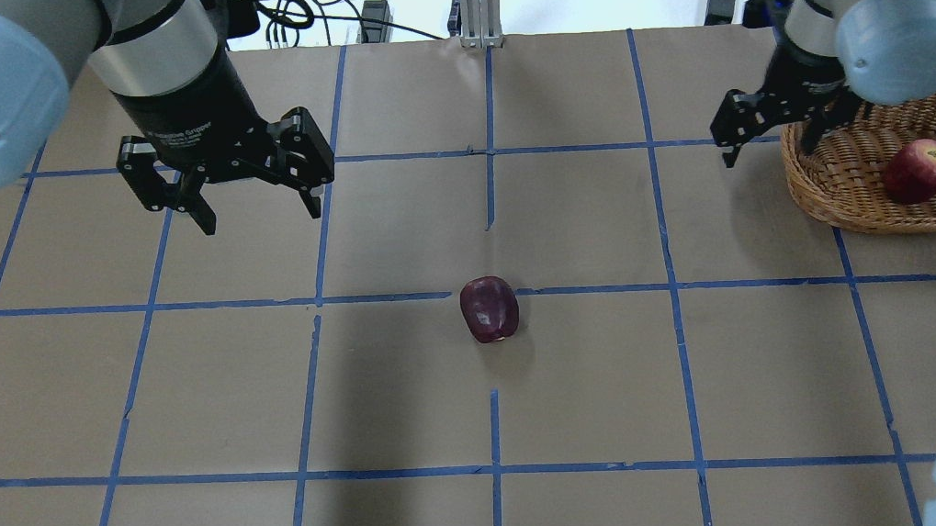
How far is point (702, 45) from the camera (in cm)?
104.4
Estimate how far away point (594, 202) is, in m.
0.939
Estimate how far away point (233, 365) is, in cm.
86.0
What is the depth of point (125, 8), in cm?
33.6
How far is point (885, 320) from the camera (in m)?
0.835
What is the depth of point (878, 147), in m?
0.929
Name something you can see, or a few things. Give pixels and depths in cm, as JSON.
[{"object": "dark red apple", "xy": [489, 305], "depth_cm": 80.2}, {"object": "aluminium frame post", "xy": [480, 9], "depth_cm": 99.5}, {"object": "black power adapter", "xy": [720, 8], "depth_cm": 115.3}]
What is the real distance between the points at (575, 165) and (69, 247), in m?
0.761
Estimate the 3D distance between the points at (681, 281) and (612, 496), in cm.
30.5
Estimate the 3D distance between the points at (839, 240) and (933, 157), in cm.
14.8
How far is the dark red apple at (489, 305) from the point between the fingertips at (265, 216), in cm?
32.7
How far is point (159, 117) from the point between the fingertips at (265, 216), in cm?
16.0
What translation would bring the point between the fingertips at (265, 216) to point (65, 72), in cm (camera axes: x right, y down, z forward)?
0.5, -2.5, -27.4
